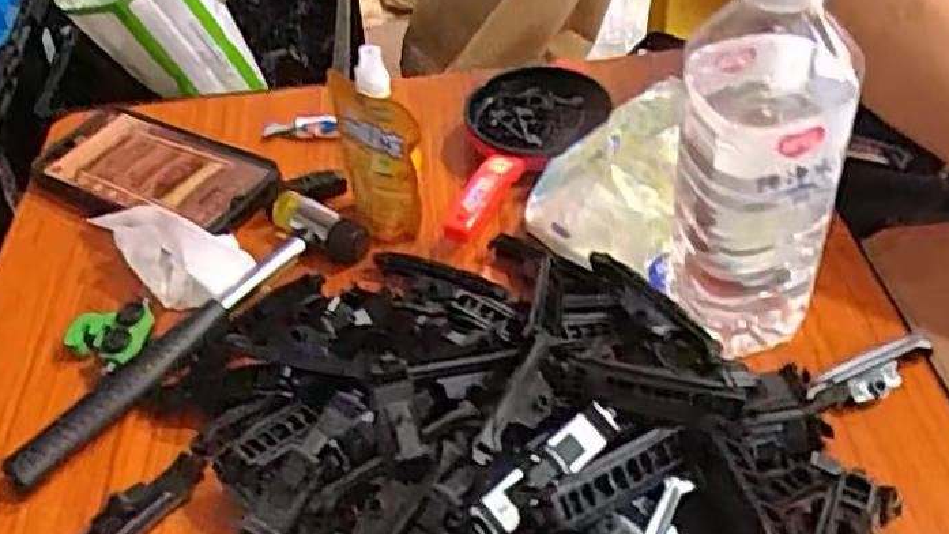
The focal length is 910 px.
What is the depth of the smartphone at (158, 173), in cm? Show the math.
Opposite edges: (51, 144), (255, 212)
Real size across the line of sight ≈ 13.8 cm
Size in pixels = √((255 − 51)² + (212 − 144)²) = 215 px
Depth = focal length × real size / size in pixels = 910 × 13.8 / 215 = 58.4 cm
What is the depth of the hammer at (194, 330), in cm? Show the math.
Opposite edges: (2, 469), (353, 219)
Real size across the line of sight ≈ 23.2 cm
Size in pixels = √((353 − 2)² + (469 − 219)²) = 431 px
Depth = focal length × real size / size in pixels = 910 × 23.2 / 431 = 49.0 cm
